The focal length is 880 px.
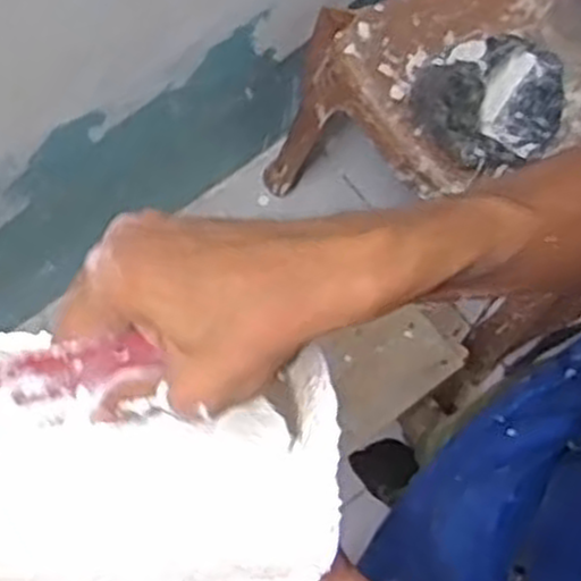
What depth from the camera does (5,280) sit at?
1.22 m

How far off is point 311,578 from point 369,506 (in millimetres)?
1046

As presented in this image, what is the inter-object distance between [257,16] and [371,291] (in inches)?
35.12

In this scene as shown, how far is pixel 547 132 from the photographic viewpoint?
3.795ft

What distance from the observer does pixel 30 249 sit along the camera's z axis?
3.973ft

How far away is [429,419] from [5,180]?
584 millimetres

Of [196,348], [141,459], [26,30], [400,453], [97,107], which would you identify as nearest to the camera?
[196,348]

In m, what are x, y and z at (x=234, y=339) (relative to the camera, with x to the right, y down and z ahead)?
(-0.020, 0.017, 0.306)

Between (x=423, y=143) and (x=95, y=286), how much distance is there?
2.906 feet

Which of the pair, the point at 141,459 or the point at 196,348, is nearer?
the point at 196,348

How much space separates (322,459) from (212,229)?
0.393 feet

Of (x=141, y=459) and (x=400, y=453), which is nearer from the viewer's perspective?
(x=141, y=459)

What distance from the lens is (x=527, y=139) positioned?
1148 mm

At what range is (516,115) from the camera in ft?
3.83

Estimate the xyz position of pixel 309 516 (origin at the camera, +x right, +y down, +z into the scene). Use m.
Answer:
(0.008, 0.098, 0.376)

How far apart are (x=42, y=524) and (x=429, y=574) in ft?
0.89

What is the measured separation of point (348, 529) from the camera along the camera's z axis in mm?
1386

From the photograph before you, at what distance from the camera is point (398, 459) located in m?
1.34

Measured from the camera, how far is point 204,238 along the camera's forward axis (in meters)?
0.32

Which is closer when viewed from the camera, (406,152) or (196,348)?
(196,348)

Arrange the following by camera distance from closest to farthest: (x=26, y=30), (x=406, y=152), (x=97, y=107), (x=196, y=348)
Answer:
(x=196, y=348), (x=26, y=30), (x=97, y=107), (x=406, y=152)

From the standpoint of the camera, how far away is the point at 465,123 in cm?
111.0

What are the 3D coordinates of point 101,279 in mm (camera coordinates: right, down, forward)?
(-68, -4, 310)
